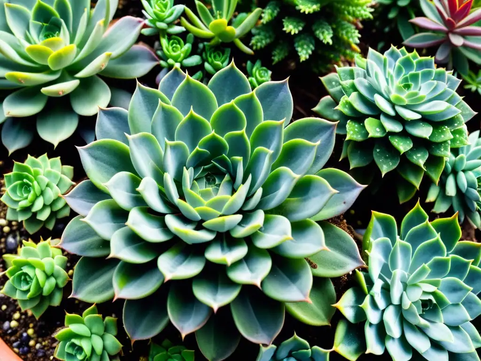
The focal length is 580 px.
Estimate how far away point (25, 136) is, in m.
0.403
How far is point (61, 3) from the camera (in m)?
0.407
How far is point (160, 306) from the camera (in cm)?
33.1
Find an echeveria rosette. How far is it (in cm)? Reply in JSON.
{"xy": [398, 114], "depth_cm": 39.1}
